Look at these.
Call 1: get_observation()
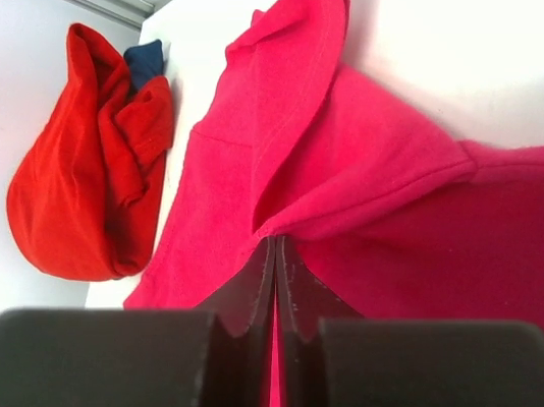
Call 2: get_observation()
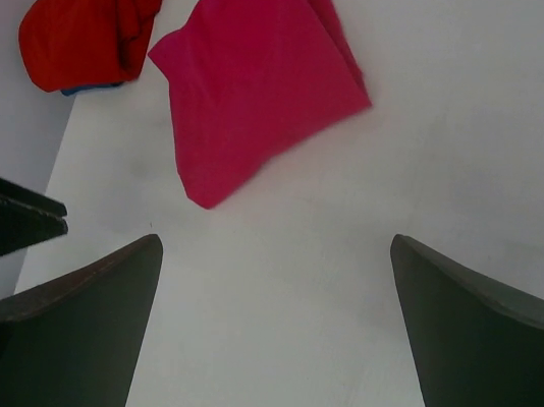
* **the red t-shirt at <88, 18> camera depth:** 53.4 cm
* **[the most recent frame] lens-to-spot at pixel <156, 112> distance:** 52.3 cm
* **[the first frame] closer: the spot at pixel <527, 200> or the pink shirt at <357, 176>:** the spot at pixel <527, 200>
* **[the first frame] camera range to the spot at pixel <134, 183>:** 31.9 cm
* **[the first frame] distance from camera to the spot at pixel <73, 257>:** 33.5 cm
